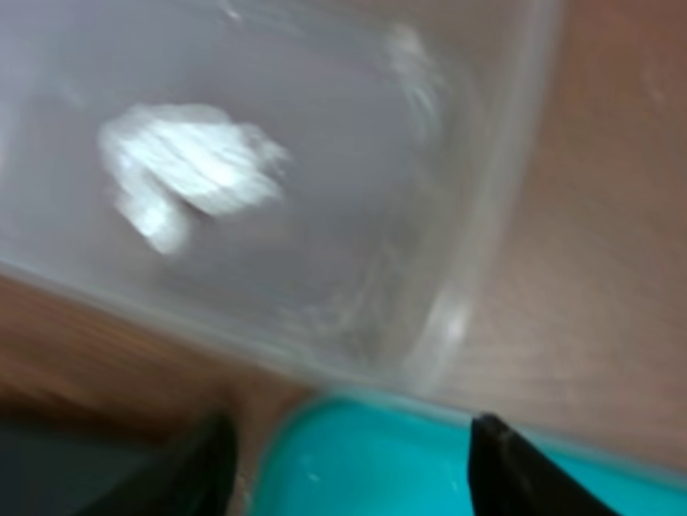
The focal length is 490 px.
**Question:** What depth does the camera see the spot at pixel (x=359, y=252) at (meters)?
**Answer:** 0.255

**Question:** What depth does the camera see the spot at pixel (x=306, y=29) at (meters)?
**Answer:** 0.276

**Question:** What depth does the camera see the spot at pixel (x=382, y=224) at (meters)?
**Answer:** 0.258

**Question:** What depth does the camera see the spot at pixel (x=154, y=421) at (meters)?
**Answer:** 0.244

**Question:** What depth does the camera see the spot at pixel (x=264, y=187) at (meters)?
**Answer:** 0.261

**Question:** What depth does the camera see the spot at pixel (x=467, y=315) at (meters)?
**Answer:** 0.253

